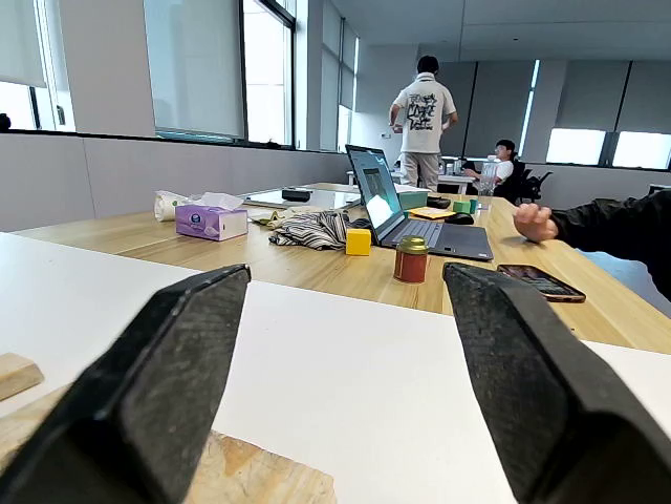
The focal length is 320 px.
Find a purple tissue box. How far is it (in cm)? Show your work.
Pixel: (211, 223)
Edge pixels: (209, 238), (212, 207)
Size in pixels = √((212 − 209)² + (238 − 207)²) = 31 px
True size ≈ 6.7 cm
Distance = focal length × true size ÷ size in pixels = 320 × 6.7 ÷ 31 = 69.2 cm
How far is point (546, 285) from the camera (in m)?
0.489
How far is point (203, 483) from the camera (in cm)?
15.6
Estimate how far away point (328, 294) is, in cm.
43.7
